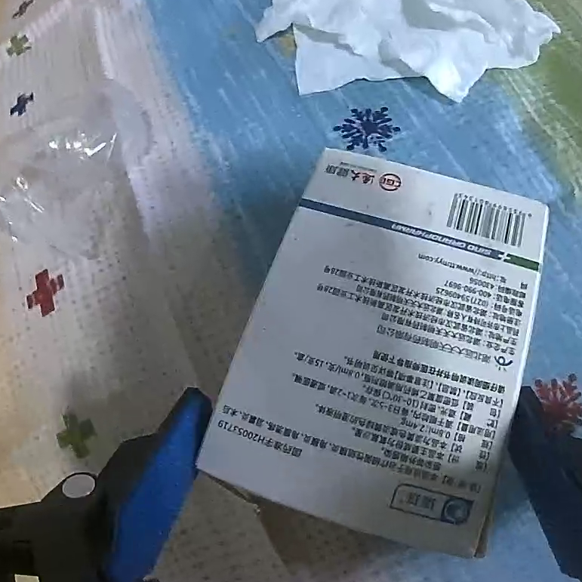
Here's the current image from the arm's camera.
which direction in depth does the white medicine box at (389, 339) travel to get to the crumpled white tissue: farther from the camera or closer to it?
farther
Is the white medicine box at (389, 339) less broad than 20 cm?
yep
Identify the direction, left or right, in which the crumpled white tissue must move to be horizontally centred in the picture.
left
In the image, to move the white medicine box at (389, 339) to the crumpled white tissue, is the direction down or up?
up
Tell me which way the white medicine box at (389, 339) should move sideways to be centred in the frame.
left
